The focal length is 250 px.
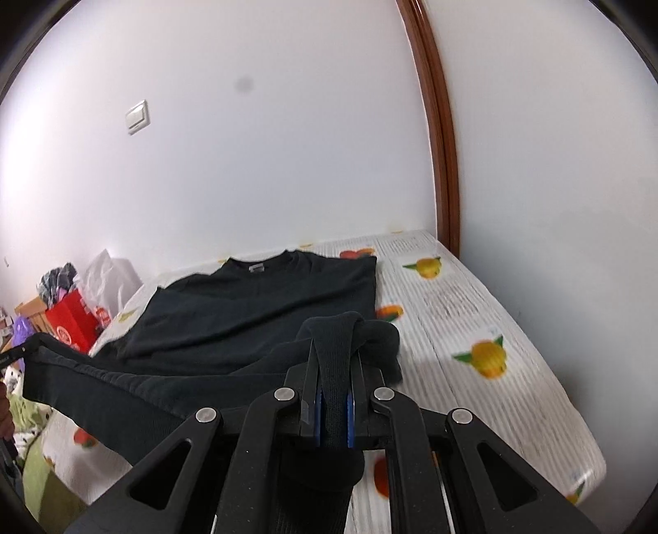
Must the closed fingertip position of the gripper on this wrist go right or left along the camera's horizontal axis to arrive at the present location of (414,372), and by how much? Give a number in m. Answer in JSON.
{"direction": "right", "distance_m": 0.094}

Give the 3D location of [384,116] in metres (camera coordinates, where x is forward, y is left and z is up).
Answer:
(0.567, -0.134, 0.434)

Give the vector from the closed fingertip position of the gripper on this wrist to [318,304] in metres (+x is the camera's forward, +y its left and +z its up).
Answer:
(0.279, 0.027, -0.005)

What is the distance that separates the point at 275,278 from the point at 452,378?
1.279 ft

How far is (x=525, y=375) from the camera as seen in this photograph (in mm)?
228

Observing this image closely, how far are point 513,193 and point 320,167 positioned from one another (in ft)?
1.55

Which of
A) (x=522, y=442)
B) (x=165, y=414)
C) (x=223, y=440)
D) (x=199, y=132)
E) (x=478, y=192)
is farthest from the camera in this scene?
(x=199, y=132)

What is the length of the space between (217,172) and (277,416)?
699 millimetres

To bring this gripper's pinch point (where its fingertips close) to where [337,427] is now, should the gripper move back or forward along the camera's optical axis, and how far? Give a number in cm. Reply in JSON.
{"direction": "back", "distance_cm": 5.3}

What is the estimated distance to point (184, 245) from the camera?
0.69 meters

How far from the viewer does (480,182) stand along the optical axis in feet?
1.45

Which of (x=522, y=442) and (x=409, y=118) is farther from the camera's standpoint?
(x=409, y=118)

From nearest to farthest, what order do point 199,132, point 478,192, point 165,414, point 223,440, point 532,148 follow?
point 223,440
point 165,414
point 532,148
point 478,192
point 199,132

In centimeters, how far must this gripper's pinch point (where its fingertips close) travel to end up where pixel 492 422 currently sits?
20.8

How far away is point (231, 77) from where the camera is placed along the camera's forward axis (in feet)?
1.56

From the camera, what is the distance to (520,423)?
0.588 ft

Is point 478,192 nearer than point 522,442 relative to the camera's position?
No

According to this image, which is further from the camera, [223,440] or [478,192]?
[478,192]

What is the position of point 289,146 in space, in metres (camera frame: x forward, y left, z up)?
(0.592, 0.117, 0.345)

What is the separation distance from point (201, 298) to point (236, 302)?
10.1 cm

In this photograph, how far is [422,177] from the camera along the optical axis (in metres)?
0.65

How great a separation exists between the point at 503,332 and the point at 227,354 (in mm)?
394

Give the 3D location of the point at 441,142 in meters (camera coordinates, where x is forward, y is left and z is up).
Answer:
(0.525, -0.267, 0.338)

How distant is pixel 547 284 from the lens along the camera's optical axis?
30.6 cm

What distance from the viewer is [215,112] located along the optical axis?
1.700ft

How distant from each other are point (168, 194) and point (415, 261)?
70.3cm

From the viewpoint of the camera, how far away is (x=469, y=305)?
0.36m
